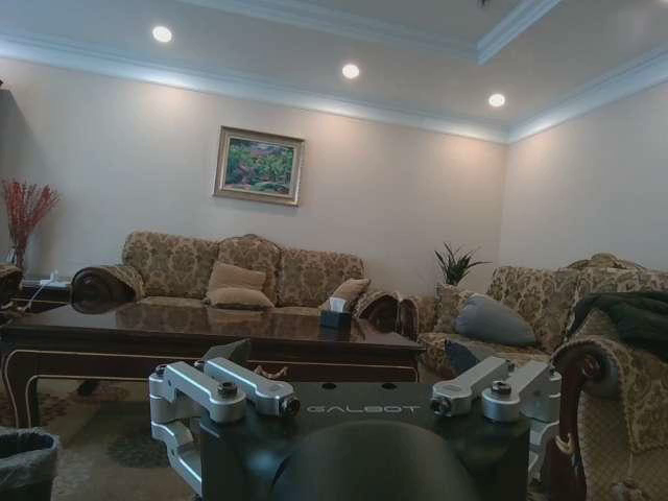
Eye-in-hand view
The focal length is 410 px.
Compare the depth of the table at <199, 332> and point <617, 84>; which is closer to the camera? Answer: Going with the table at <199, 332>.
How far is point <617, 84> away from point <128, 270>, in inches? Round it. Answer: That's roughly 161 inches.
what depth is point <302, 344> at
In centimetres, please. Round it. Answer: Somewhere near 176 centimetres.
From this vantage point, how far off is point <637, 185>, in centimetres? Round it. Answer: The camera is 292 centimetres from point <637, 185>.
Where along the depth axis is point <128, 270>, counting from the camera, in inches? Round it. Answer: Somewhere near 125 inches.
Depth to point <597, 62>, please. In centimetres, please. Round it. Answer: 307 centimetres.
